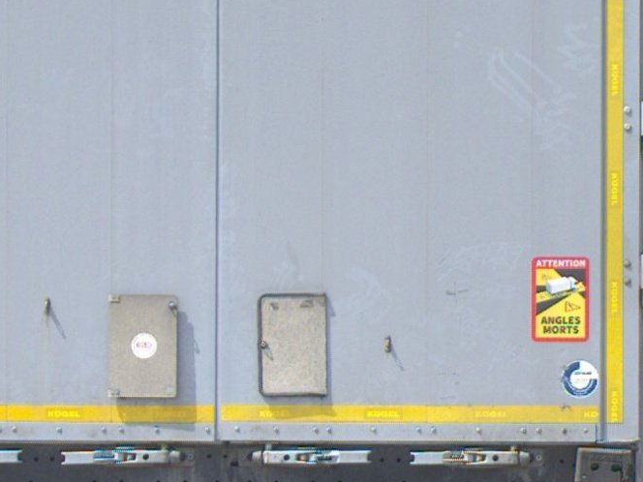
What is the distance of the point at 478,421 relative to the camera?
966 centimetres

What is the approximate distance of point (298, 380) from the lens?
9.87 meters

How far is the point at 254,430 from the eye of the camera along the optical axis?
9.66m

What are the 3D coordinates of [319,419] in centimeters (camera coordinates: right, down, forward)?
(-1, 52, 966)

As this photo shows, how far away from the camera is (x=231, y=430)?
9667 mm

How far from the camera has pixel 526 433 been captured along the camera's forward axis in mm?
9657

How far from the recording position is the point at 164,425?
31.6ft

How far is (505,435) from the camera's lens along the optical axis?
378 inches

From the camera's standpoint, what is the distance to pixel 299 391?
985 cm

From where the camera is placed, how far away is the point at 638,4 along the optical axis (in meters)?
9.67
